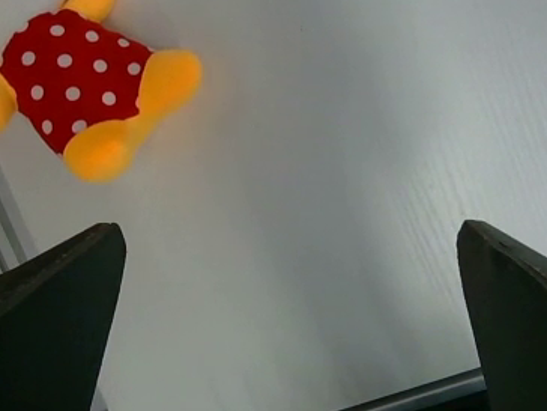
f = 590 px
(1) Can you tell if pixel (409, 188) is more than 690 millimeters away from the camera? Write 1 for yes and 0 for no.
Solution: 0
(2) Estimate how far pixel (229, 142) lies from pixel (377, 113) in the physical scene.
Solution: 98 millimeters
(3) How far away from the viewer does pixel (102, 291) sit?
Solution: 137 millimeters
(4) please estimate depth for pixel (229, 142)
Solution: 386 millimeters
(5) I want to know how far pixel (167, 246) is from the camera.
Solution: 409 millimeters
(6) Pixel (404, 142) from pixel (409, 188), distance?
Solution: 30 millimeters
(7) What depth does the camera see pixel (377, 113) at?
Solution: 367 millimeters
